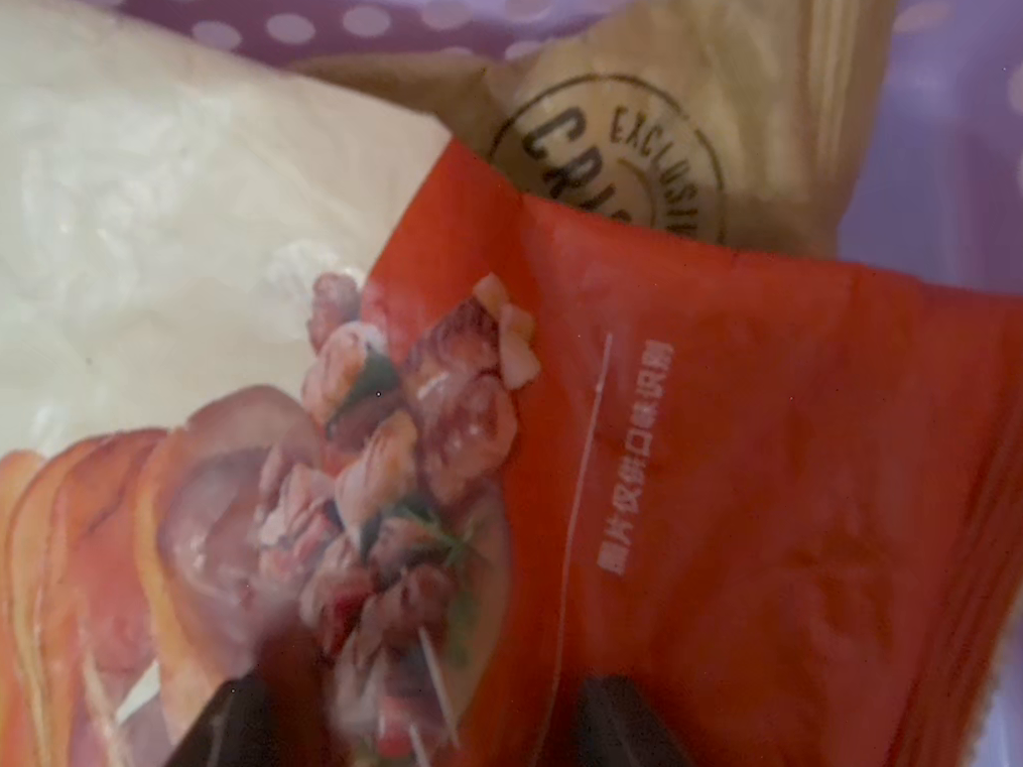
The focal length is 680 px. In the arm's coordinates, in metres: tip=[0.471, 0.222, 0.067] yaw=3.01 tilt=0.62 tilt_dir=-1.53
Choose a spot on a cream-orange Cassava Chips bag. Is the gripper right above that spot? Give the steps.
Cream-orange Cassava Chips bag: pixel (45, 356)
Going straight down, the gripper lands at: (447, 719)
Offset right in the image ≈ -0.064 m
Offset up in the image ≈ 0.048 m
Image right, in the arm's axes = (cos(yaw), sin(yaw)) = (cos(3.01), sin(3.01)) = (-0.991, 0.131)
Image up, in the arm's axes = (-sin(yaw), cos(yaw)) = (-0.131, -0.991)
Move = offset right * image right + offset up * image up = -0.064 * (-0.991, 0.131) + 0.048 * (-0.131, -0.991) = (0.057, -0.056) m
Goal = tip + move = (0.471, 0.222) + (0.057, -0.056) = (0.528, 0.166) m
Distance to move = sqrt(0.057^2 + (-0.056)^2) = 0.080 m
Lined up (within 0.02 m)? 0.080 >= 0.02, so no
